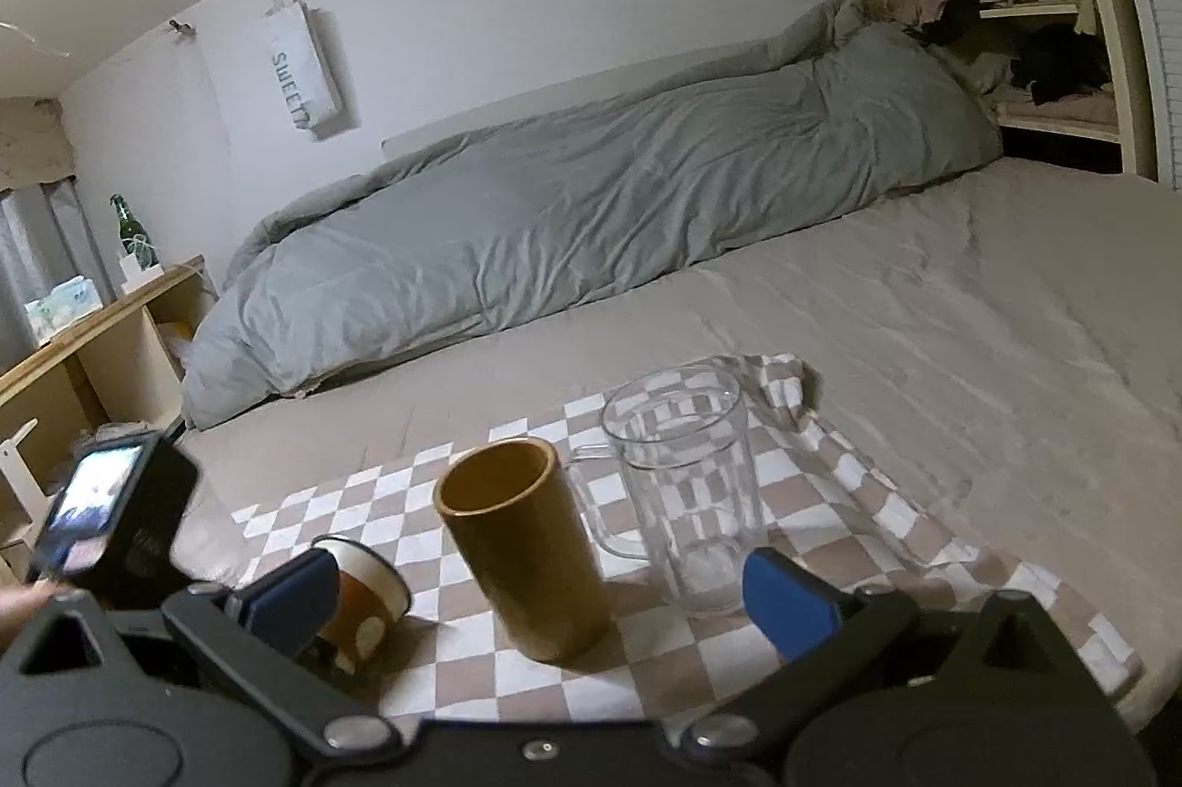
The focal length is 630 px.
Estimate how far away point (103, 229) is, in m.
1.37
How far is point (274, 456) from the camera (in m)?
0.95
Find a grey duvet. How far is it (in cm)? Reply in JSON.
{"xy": [501, 225], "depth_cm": 116.5}
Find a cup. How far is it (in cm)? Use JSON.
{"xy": [539, 551], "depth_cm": 31.7}
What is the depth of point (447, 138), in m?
1.39
